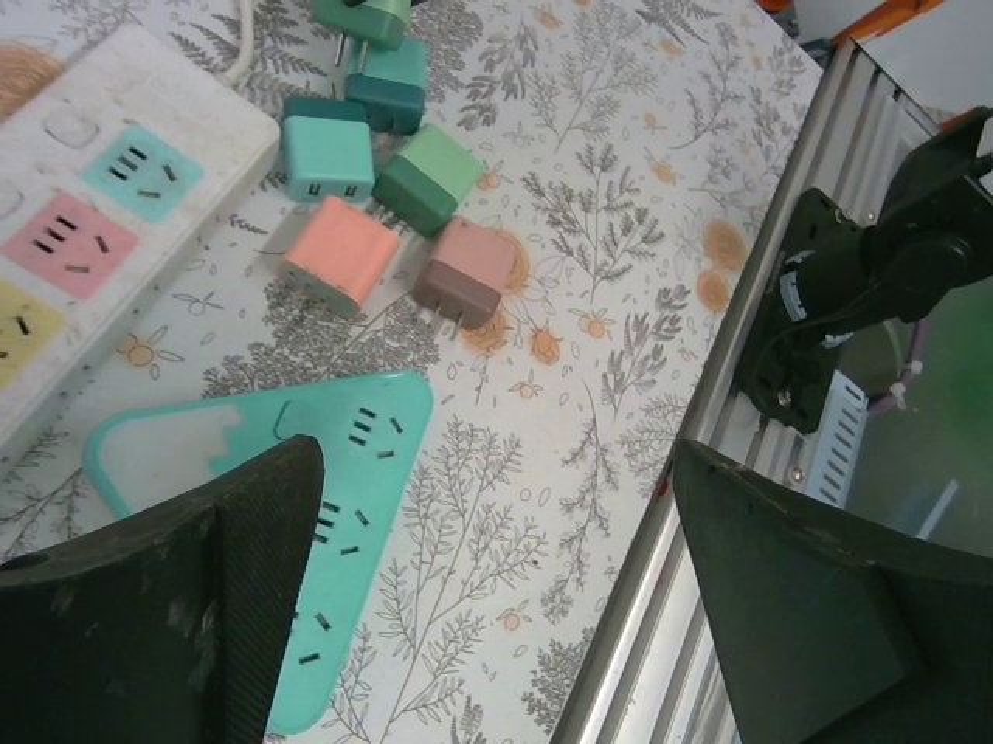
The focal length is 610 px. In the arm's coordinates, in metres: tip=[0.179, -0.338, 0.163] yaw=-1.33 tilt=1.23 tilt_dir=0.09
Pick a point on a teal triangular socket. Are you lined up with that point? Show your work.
Teal triangular socket: at (365, 442)
Where the gripper would land if it went straight down: (383, 502)
Gap right in the image ≈ -0.011 m
Gap up in the image ≈ 0.023 m
Image right, in the arm's axes = (cos(yaw), sin(yaw)) = (cos(-1.33), sin(-1.33)) = (0.238, -0.971)
Image up, in the arm's axes = (-sin(yaw), cos(yaw)) = (0.971, 0.238)
Move = gap right × image right + gap up × image up = -0.011 × (0.238, -0.971) + 0.023 × (0.971, 0.238) = (0.020, 0.016) m
New position = tip + move = (0.179, -0.338) + (0.020, 0.016) = (0.199, -0.322) m
Length of the move = √(0.020² + 0.016²) = 0.026 m
Lined up (within 0.02 m)? 0.026 ≥ 0.02, so no
